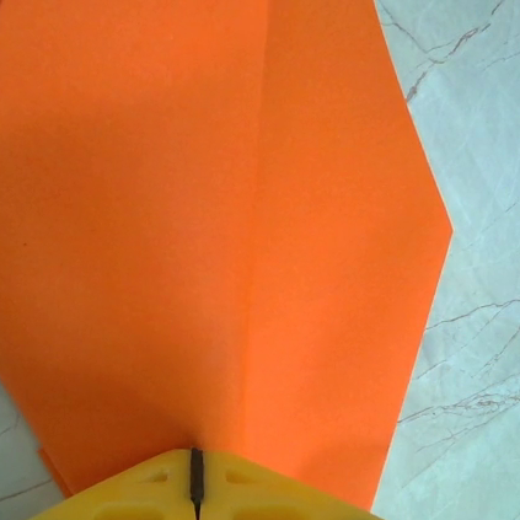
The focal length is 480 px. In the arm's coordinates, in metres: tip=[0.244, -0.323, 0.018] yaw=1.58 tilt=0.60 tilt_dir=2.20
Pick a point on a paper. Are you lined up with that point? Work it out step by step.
Paper: pixel (200, 221)
Going straight down, the gripper lands at: (195, 477)
Error right in the image ≈ -0.001 m
Error up in the image ≈ 0.049 m
Image right, in the arm's axes = (cos(yaw), sin(yaw)) = (cos(1.58), sin(1.58)) = (-0.009, 1.000)
Image up, in the arm's axes = (-sin(yaw), cos(yaw)) = (-1.000, -0.009)
Move = error right · image right + error up · image up = -0.001 · (-0.009, 1.000) + 0.049 · (-1.000, -0.009) = (-0.049, -0.001) m
Target = tip + move = (0.244, -0.323) + (-0.049, -0.001) = (0.195, -0.324) m
Distance to move = √((-0.049)² + (-0.001)²) = 0.049 m
Lined up (within 0.02 m)? 0.049 ≥ 0.02, so no
